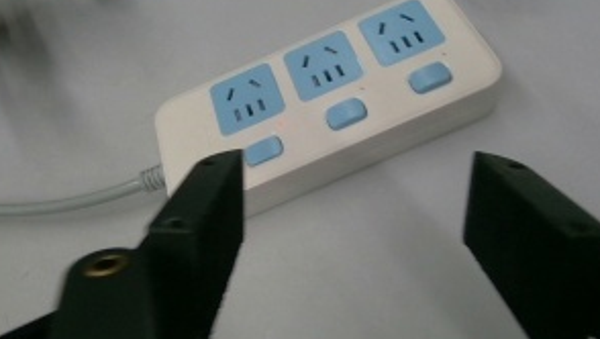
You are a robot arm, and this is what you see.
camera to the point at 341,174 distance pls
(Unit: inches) Maybe 8.6 in.
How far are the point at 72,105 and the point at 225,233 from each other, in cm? Estimated: 25.8 cm.
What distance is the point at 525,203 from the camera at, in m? Around 0.081 m.
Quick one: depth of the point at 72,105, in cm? The depth is 30.0 cm.
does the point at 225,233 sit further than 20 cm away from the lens No.
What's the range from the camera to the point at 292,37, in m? 0.275 m from the camera.
